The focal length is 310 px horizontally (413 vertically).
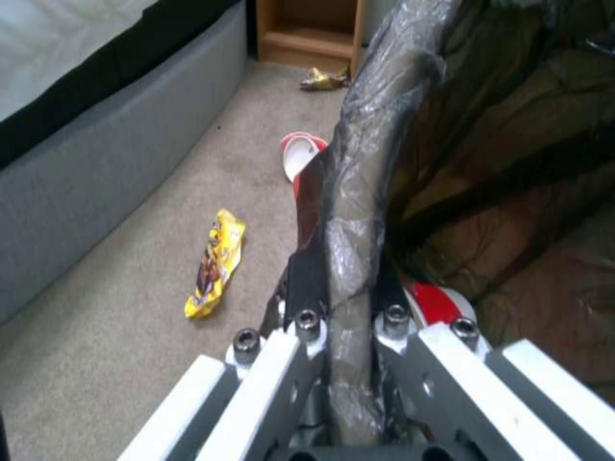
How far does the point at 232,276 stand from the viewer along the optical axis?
0.61 meters

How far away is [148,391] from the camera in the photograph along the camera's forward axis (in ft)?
1.55

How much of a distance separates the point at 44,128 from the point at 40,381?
293 millimetres

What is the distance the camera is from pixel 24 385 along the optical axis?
46.0 cm

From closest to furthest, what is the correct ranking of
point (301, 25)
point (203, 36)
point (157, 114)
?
point (157, 114) < point (203, 36) < point (301, 25)

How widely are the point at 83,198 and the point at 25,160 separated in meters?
0.10

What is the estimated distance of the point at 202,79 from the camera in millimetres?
814

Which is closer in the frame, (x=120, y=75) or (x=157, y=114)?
(x=120, y=75)

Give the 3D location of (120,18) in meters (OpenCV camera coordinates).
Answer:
(-0.322, -0.278, 0.531)

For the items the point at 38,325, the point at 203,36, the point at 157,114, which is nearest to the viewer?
the point at 38,325

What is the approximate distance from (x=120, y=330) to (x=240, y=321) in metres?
0.20

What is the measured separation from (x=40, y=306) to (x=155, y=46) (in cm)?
43.6

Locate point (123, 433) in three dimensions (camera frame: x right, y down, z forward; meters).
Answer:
(-0.260, 0.214, 0.438)

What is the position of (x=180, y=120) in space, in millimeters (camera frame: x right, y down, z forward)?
(-308, -205, 757)

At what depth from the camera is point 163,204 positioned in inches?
27.72

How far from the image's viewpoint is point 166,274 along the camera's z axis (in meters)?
0.60

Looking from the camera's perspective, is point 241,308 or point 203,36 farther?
point 203,36

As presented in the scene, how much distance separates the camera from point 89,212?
58.1 centimetres

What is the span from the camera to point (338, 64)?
1.14m

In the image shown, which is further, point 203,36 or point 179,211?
point 203,36

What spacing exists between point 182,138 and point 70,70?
0.29m

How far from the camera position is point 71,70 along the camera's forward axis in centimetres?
49.1

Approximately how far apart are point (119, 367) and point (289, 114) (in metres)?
0.70
